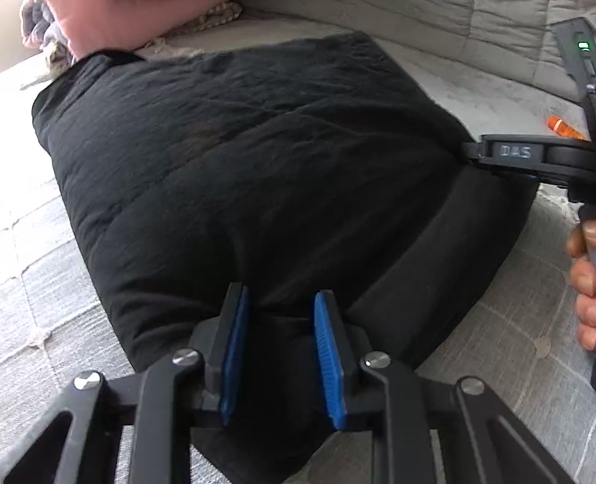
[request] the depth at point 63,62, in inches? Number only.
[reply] 21.0
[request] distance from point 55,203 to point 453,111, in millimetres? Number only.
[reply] 506
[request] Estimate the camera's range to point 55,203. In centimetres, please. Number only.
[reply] 23.4
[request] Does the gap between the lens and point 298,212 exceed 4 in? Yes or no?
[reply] Yes.
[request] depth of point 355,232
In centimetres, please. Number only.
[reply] 14.5
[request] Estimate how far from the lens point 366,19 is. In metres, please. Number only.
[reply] 0.558
